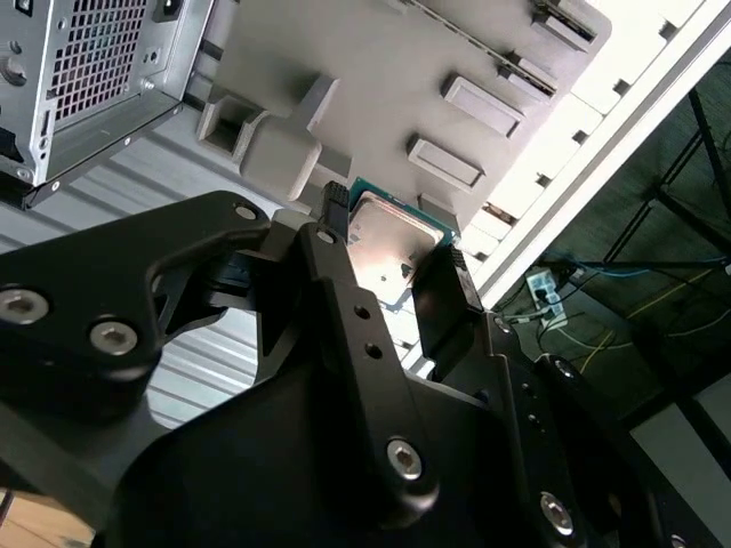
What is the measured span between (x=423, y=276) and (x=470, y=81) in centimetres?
20.1

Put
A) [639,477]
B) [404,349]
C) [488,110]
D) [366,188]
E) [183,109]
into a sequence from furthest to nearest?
[404,349]
[183,109]
[488,110]
[366,188]
[639,477]

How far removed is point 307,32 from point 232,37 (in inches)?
2.01

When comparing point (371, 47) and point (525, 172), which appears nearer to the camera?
point (371, 47)

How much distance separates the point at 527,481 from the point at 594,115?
32.2cm

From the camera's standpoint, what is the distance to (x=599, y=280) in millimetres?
1354

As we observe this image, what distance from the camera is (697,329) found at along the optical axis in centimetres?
145.9

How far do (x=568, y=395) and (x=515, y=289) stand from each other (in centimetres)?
138.0

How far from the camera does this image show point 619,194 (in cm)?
123.3

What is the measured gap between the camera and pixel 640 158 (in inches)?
46.31

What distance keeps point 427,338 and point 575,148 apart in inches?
10.48

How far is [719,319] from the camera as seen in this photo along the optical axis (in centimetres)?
142.6

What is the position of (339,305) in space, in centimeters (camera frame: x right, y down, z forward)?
(-0.5, 0.6, 8.6)

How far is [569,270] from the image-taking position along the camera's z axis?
1.33 metres

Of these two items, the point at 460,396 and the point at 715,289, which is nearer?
the point at 460,396

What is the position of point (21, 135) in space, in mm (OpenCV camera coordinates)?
(-129, -51, 168)

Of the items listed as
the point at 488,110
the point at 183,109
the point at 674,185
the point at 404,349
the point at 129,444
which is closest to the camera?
the point at 129,444

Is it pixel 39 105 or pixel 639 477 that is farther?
pixel 39 105

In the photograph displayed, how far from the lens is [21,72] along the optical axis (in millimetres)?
155

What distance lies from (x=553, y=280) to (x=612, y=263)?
19.8 centimetres

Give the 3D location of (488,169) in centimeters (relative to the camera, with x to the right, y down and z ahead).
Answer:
(9.3, -7.7, 33.9)

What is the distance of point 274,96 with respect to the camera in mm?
317

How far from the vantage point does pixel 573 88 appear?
1.028 ft
